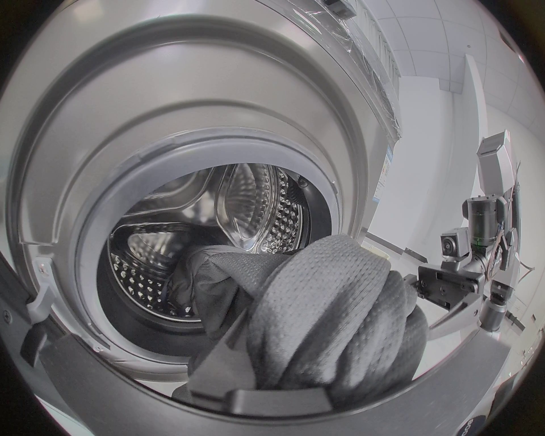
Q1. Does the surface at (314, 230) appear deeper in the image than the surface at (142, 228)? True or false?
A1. False

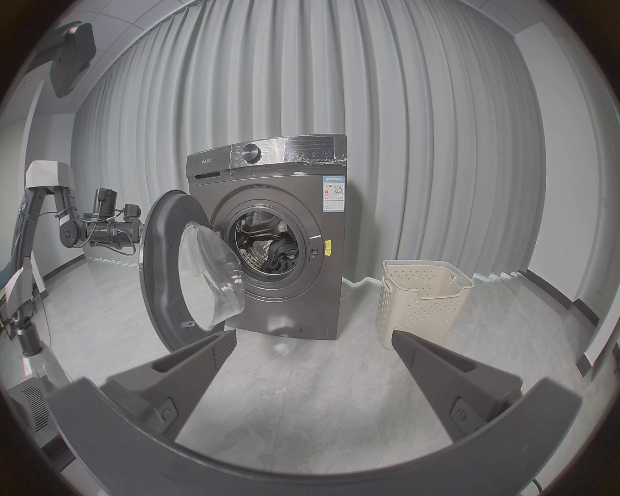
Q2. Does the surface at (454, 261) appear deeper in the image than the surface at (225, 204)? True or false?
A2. True

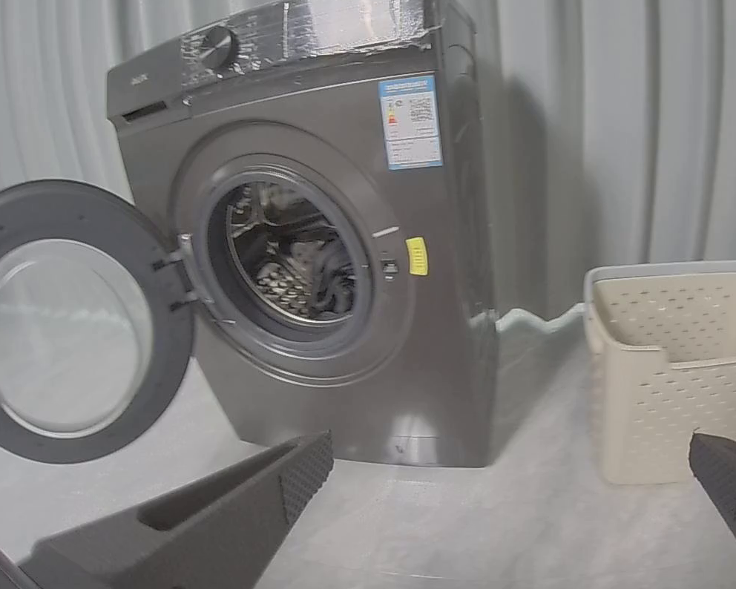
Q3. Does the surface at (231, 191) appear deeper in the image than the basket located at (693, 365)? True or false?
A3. True

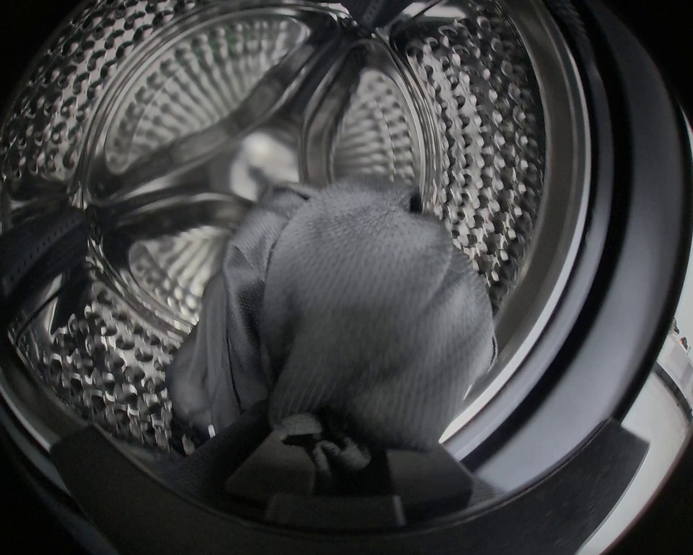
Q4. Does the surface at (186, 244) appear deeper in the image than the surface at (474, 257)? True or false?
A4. False

